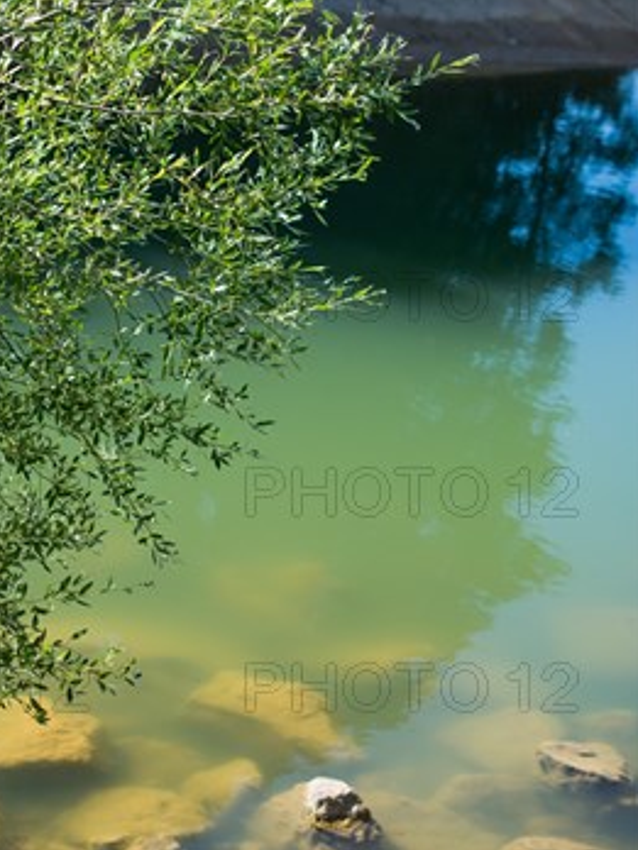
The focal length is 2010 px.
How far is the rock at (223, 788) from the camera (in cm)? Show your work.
Edge pixels: (185, 799), (261, 771)
True size: about 39.6 cm
Size in the image = sqrt((261 - 185)^2 + (799 - 771)^2) = 81 px
Distance = focal length * true size / size in the image = 2010 * 39.6 / 81 = 982.7 cm
